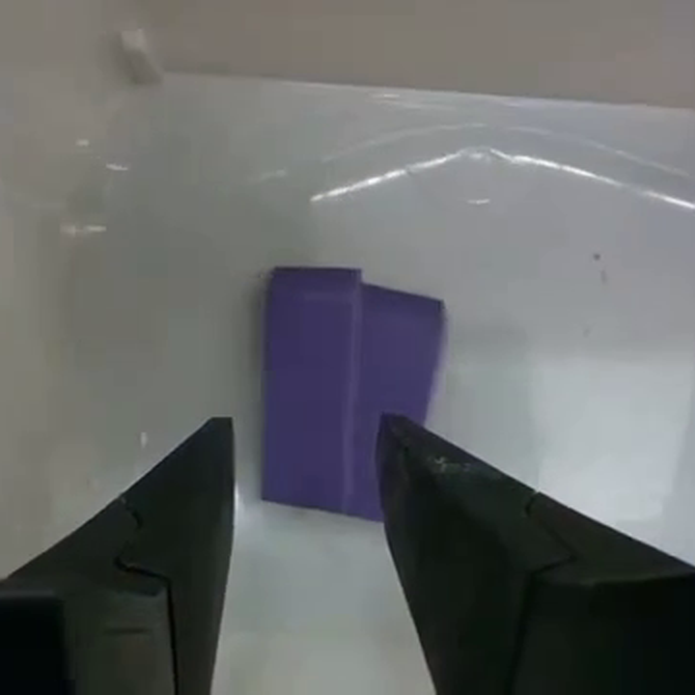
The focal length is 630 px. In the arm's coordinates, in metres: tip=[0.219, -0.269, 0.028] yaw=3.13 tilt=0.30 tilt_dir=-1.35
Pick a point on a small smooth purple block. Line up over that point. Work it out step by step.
Small smooth purple block: at (313, 302)
Where the gripper would land: (316, 431)
Offset right in the image: about -0.001 m
Offset up in the image: about 0.025 m
Image right, in the arm's axes = (cos(yaw), sin(yaw)) = (cos(3.13), sin(3.13)) = (-1.000, 0.012)
Image up, in the arm's axes = (-sin(yaw), cos(yaw)) = (-0.012, -1.000)
Move = offset right * image right + offset up * image up = -0.001 * (-1.000, 0.012) + 0.025 * (-0.012, -1.000) = (0.001, -0.025) m
Target = tip + move = (0.219, -0.269) + (0.001, -0.025) = (0.220, -0.294) m
Length of the move = sqrt(0.001^2 + (-0.025)^2) = 0.025 m
Already lined up (within 0.02 m)? 0.025 >= 0.02, so no
